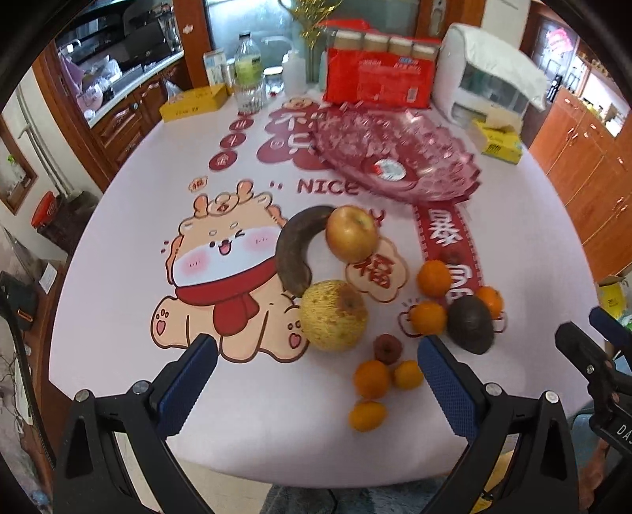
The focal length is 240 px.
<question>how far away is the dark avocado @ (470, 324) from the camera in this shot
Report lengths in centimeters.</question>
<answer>The dark avocado @ (470, 324) sits about 21.2 cm away.</answer>
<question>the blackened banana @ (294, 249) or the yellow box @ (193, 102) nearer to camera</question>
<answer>The blackened banana, by the look of it.</answer>
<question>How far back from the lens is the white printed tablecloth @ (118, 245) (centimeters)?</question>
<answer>That's 31.3 cm.</answer>
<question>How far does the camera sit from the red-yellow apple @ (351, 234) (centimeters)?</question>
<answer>That's 25.3 cm.</answer>
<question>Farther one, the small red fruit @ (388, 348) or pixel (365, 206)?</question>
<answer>Pixel (365, 206) is more distant.</answer>
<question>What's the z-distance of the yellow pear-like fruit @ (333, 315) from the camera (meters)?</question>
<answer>I'd say 0.208 m.</answer>
